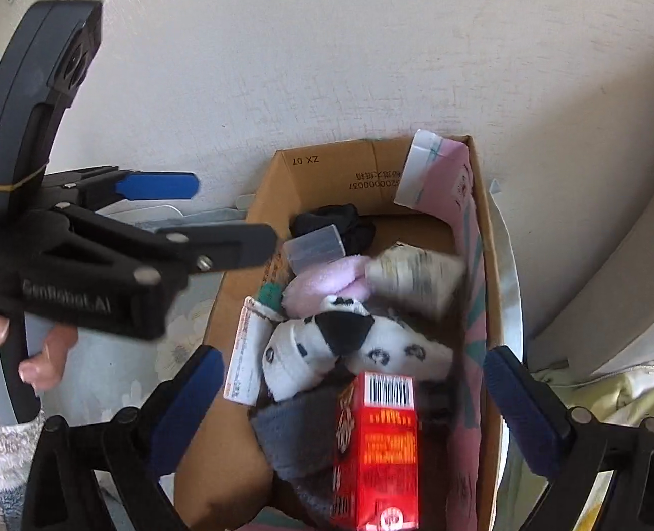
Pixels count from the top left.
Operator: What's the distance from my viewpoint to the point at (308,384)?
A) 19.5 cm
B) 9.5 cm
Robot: A) 19.5 cm
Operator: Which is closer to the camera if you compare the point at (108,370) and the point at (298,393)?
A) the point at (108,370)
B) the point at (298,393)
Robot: B) the point at (298,393)
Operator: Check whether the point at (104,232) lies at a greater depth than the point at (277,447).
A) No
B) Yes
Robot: A) No
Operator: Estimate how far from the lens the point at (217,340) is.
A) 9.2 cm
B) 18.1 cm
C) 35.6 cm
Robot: B) 18.1 cm
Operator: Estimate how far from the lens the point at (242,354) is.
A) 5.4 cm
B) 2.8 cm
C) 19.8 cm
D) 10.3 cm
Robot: C) 19.8 cm
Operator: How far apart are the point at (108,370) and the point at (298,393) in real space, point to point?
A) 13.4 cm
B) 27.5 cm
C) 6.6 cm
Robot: B) 27.5 cm
